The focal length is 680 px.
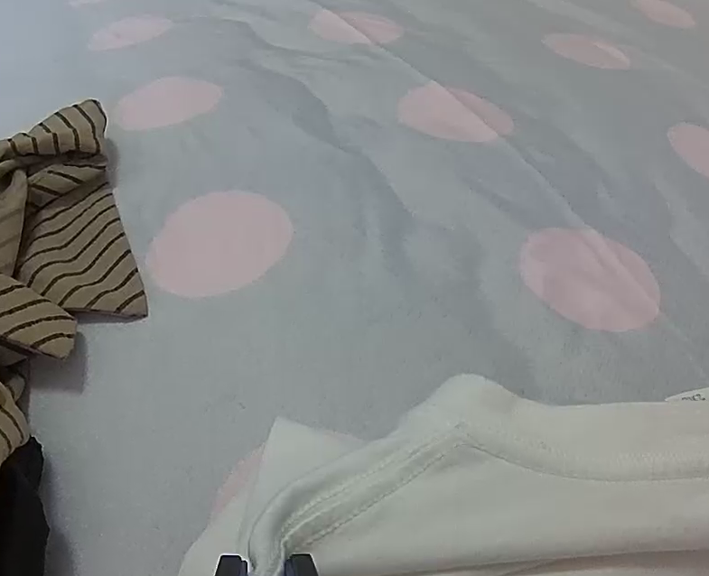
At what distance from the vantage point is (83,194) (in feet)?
1.156

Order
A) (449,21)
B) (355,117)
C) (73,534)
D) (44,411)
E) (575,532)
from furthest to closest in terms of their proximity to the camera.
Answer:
(449,21) > (355,117) > (44,411) > (73,534) > (575,532)

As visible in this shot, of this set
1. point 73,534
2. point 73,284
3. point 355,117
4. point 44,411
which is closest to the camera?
point 73,534

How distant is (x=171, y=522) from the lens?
0.738ft

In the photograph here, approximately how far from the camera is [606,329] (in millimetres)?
294

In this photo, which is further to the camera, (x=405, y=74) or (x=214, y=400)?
(x=405, y=74)

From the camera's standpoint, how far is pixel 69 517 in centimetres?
22.4

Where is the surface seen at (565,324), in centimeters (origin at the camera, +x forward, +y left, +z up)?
(29.5, -9.5, -1.4)

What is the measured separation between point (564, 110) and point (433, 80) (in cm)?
9.0

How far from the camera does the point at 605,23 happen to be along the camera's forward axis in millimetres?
560

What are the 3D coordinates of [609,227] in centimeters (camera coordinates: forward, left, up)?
(34.5, -13.6, 3.6)

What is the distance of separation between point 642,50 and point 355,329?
412 mm

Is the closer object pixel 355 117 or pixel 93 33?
pixel 355 117

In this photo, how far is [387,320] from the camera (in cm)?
29.2

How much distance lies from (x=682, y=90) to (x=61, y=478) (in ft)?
1.637

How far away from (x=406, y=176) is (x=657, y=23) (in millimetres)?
398

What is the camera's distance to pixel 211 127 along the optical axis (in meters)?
0.403

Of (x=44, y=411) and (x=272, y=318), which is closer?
(x=44, y=411)

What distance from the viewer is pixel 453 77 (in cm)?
45.6

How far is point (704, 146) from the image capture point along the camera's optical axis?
0.417 m

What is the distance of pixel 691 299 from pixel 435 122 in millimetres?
185

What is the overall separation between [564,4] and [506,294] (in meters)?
0.415

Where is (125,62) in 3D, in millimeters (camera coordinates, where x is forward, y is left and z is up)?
(481, 168, 179)
